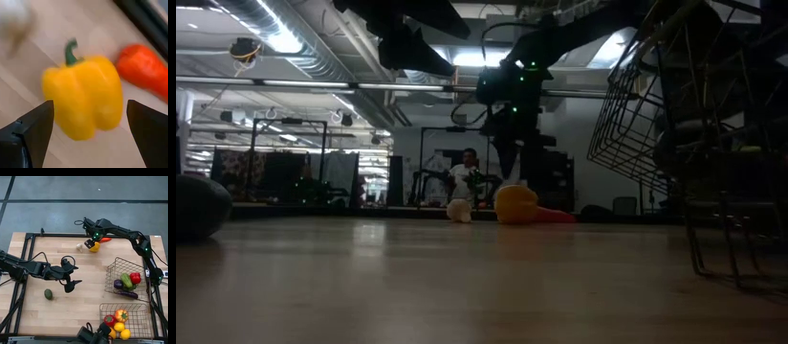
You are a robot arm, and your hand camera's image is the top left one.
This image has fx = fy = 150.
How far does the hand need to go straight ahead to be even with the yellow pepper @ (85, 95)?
1.8 cm
